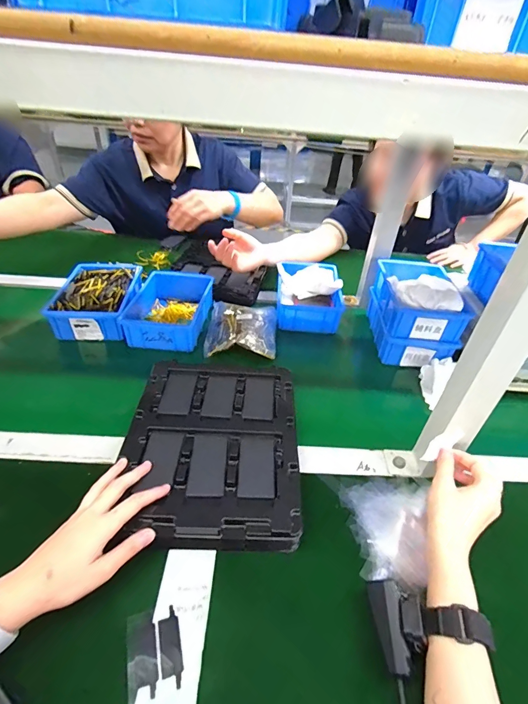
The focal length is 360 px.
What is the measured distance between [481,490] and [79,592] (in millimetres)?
406

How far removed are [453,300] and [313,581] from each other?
0.49 meters

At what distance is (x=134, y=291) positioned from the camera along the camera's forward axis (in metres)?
0.74

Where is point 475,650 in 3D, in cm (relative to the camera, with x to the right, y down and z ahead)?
(17.5, 24.7, 29.1)

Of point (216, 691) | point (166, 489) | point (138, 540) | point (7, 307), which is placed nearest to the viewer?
point (216, 691)

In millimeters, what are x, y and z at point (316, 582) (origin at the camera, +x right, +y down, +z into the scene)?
(56, 248, 383)

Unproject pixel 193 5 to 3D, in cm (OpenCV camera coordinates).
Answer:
(-5.1, -25.4, 27.4)

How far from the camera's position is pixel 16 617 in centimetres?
30.3

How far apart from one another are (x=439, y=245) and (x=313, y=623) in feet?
3.60

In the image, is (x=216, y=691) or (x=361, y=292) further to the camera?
(x=361, y=292)

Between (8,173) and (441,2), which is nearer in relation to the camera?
(441,2)

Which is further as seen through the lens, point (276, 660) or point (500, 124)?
point (276, 660)

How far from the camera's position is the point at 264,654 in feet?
1.11

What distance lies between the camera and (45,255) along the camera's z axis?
1.04 meters

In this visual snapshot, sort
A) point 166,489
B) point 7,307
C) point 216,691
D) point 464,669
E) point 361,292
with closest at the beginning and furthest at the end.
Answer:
point 464,669 < point 216,691 < point 166,489 < point 361,292 < point 7,307

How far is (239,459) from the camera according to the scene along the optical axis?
1.499 ft

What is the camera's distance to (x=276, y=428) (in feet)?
1.63

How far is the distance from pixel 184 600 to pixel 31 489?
1.205 ft

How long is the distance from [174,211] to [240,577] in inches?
30.41

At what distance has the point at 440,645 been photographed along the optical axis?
29.9cm

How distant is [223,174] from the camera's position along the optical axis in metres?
1.06

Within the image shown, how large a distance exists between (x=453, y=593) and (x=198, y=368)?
440 millimetres

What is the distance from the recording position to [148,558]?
1.287 feet
